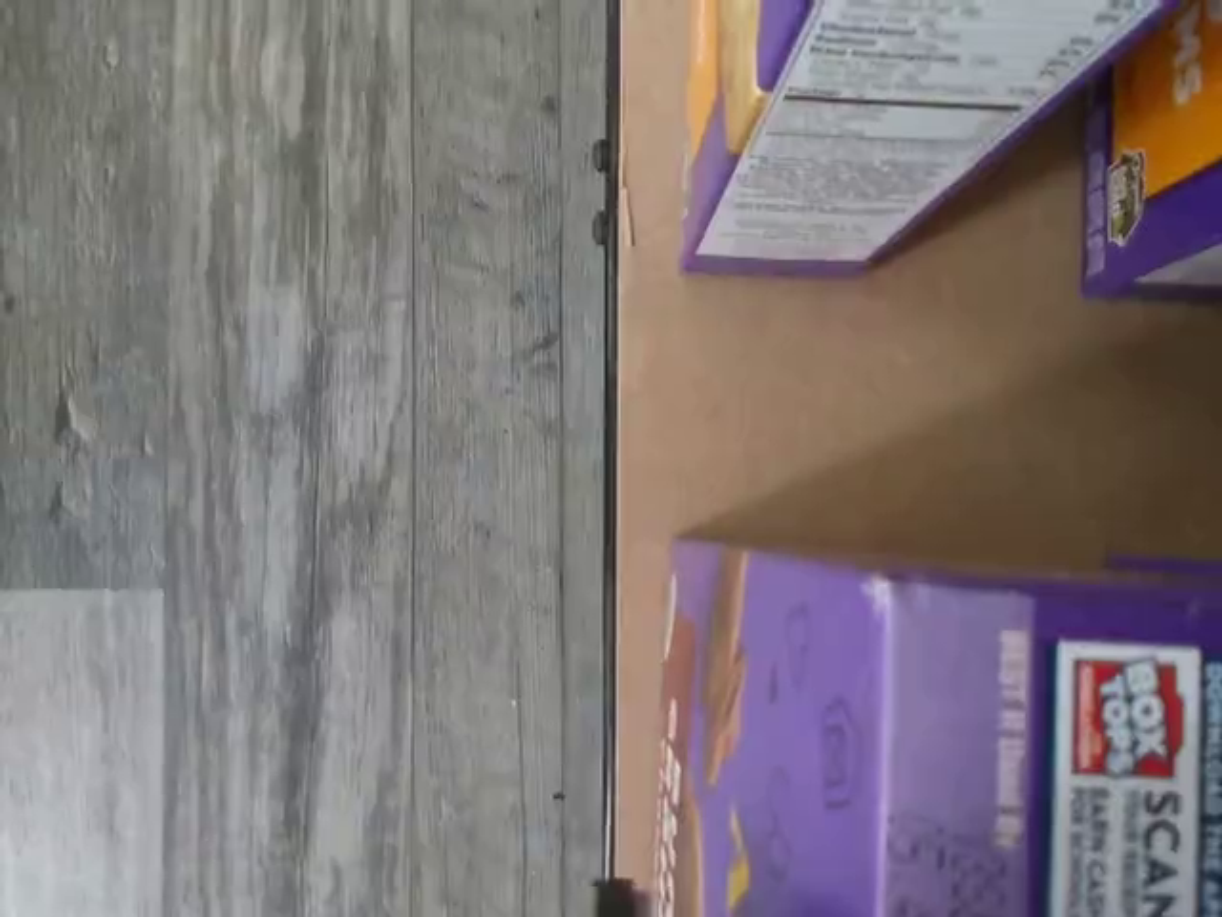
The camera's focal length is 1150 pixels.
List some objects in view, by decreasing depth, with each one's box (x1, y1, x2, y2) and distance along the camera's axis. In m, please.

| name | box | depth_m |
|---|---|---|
| purple snack box | [1083, 0, 1222, 302] | 0.265 |
| purple snack box | [682, 0, 1176, 275] | 0.189 |
| purple snack box | [655, 543, 1222, 917] | 0.112 |

